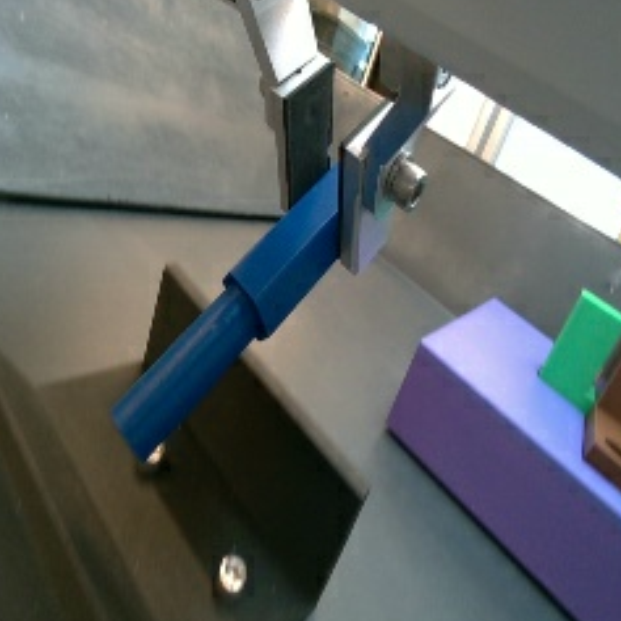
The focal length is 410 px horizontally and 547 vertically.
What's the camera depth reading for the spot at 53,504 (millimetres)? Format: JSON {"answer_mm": 103}
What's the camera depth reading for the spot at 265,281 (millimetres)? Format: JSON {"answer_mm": 127}
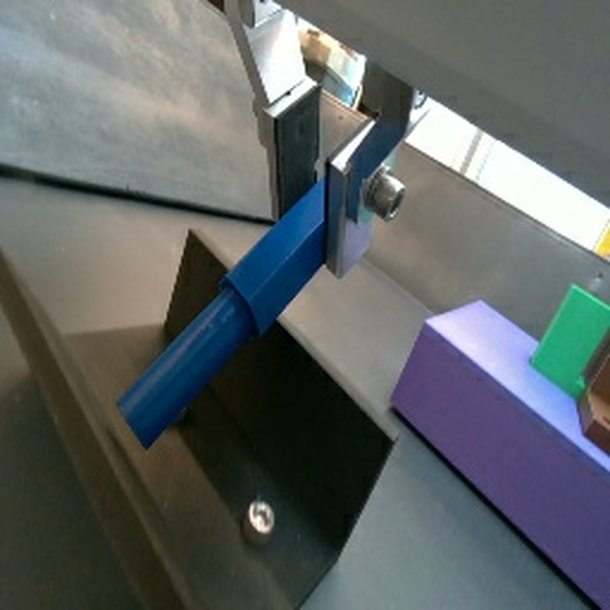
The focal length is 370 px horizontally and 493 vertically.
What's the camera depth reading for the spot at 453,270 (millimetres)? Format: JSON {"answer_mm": 511}
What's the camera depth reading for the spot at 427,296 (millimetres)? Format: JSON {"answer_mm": 525}
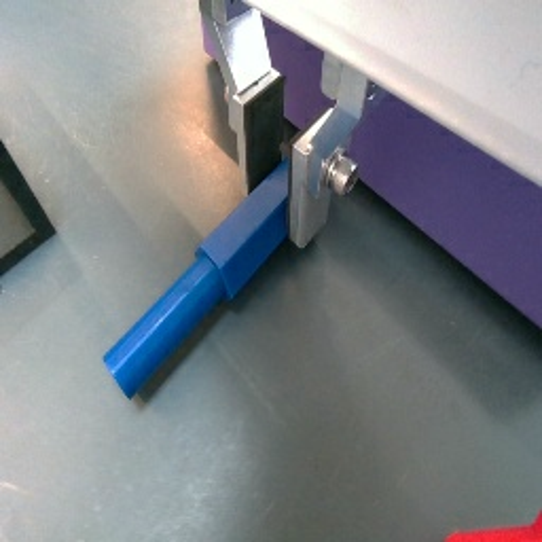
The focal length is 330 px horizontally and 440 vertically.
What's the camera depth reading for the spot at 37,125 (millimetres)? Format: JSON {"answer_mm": 182}
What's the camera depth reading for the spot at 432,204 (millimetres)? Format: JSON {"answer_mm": 140}
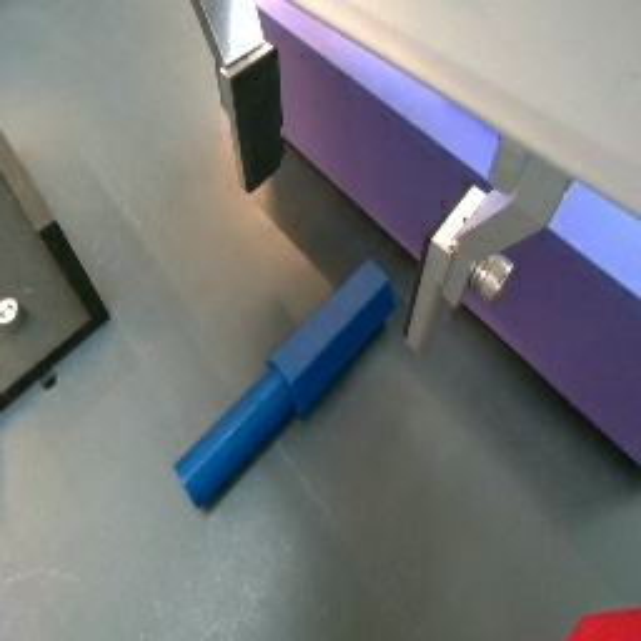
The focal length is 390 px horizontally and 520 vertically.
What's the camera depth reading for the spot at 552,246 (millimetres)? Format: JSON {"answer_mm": 133}
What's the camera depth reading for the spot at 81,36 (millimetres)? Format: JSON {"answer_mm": 272}
